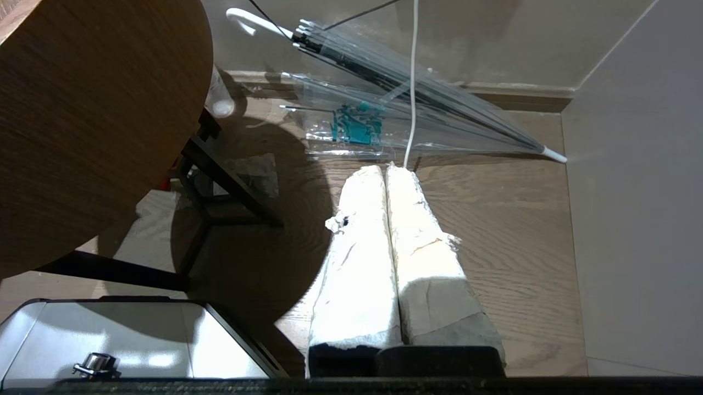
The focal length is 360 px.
> Give an estimate of the distance between the spot at <613, 190> and the spot at <287, 322>.
[A] 115.6 cm
[B] 64.4 cm
[B]
> How far off is the spot at <287, 322> from whoever took this picture?
[A] 32.5 cm
[B] 15.1 cm
[C] 70.2 cm
[C]
> Need depth of the spot at <231, 158> from the camera.
[A] 17.1 cm
[B] 80.5 cm
[C] 7.9 cm
[D] 37.1 cm
[B]
